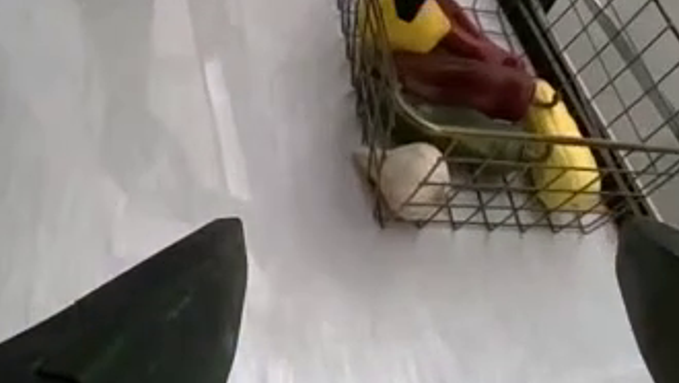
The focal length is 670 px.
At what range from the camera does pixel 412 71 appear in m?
0.467

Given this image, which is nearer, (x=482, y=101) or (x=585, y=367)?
(x=585, y=367)

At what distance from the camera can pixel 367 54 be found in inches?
18.53

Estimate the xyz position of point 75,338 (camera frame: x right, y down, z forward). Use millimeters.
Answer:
(-26, 15, 70)

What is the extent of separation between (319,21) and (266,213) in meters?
0.193

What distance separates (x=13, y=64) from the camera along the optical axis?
1.400 feet

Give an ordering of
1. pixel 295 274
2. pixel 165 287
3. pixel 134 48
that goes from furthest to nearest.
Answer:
pixel 134 48 → pixel 295 274 → pixel 165 287

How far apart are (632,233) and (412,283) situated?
12.41 inches

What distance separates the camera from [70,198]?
385 millimetres

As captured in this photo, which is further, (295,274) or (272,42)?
(272,42)

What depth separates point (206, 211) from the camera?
1.325ft

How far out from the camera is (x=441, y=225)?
445 millimetres

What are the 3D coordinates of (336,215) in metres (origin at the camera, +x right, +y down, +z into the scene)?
(-0.001, 0.014, 0.427)

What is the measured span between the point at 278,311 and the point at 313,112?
0.510 feet

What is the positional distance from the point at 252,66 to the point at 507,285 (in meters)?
0.232

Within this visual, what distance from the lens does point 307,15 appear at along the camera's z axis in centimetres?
53.3

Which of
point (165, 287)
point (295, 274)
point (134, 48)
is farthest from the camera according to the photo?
point (134, 48)

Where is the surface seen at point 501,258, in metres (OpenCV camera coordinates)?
(0.106, 0.043, 0.442)

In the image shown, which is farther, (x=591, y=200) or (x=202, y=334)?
(x=591, y=200)

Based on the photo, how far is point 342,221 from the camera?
1.399 ft

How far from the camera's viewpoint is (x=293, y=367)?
36.2 cm

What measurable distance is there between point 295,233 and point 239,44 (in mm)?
165

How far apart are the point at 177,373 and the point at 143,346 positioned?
0.037 feet
